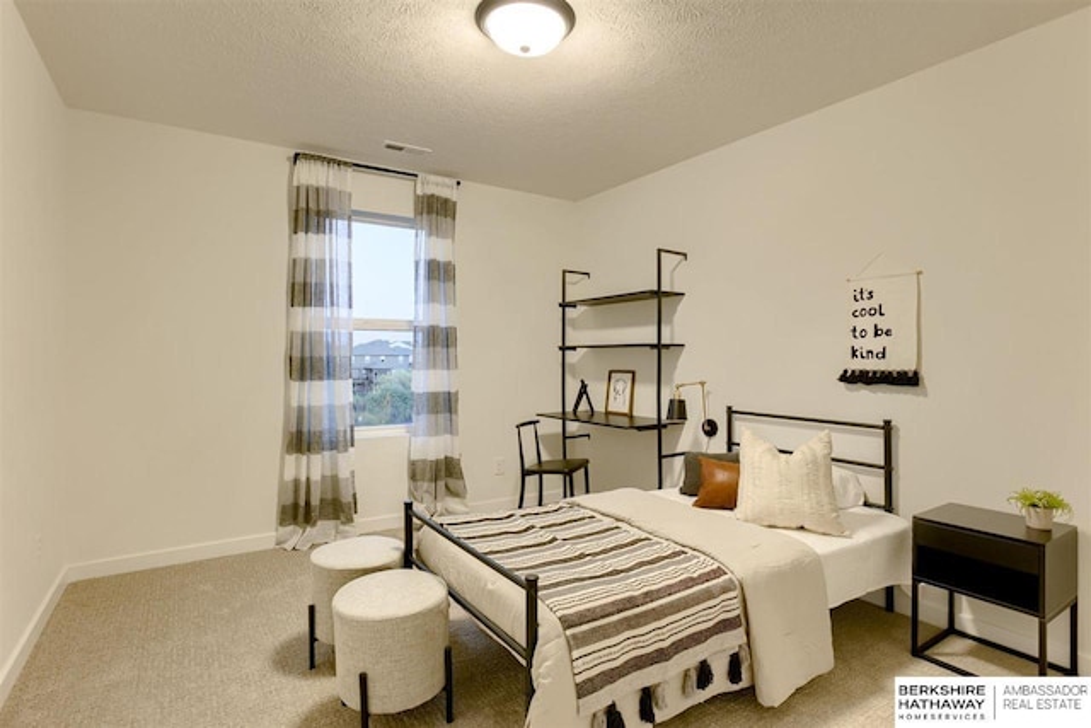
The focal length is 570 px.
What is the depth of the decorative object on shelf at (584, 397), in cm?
498.8
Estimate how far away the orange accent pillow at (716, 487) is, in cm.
307.8
